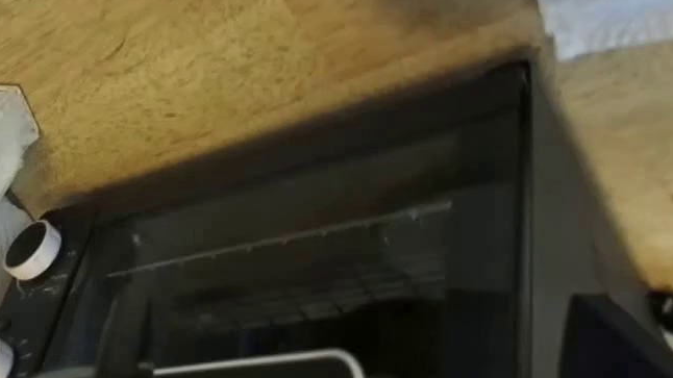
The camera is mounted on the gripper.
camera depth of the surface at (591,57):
389 mm
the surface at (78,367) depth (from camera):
406 mm
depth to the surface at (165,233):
442 mm
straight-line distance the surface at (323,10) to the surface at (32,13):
177 mm
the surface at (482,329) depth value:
293 mm
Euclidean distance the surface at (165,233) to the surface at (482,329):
216 mm
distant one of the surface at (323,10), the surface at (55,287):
The surface at (55,287)
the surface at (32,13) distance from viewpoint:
437 mm
